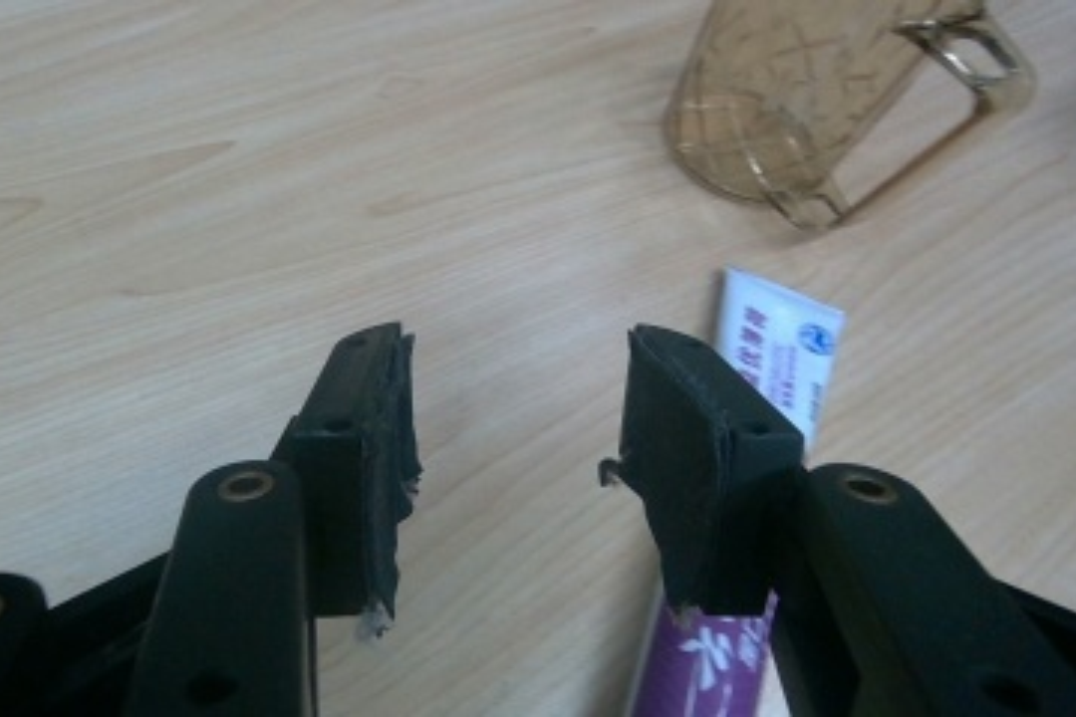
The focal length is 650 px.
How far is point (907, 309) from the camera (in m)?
0.249
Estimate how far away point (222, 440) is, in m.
0.201
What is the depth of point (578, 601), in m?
0.189
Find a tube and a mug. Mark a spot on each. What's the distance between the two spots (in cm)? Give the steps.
Tube: at (772, 351), depth ≈ 21.9 cm
Mug: at (811, 103), depth ≈ 23.3 cm
Offset across the image ≈ 9.2 cm
Depth offset = 23.3 − 21.9 = 1.4 cm
Distance = √(offset across the image² + depth offset²) = √(9.2² + 1.4²) = 9.3 cm
